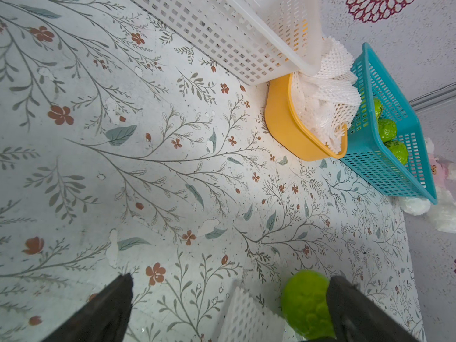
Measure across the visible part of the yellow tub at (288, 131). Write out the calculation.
Actual span ≈ 14.0 cm
Edges: (268, 91), (331, 157)
Apparent span = sqrt((331 - 268)^2 + (157 - 91)^2) = 91 px
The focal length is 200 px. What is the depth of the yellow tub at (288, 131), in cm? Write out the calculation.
Depth = focal length * actual span / apparent span = 200 * 14.0 / 91 = 30.8 cm
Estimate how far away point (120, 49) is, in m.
0.227
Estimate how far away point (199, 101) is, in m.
0.273
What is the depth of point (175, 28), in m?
0.266
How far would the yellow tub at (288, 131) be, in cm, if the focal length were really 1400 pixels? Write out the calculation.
Depth = focal length * actual span / apparent span = 1400 * 14.0 / 91 = 215.4 cm
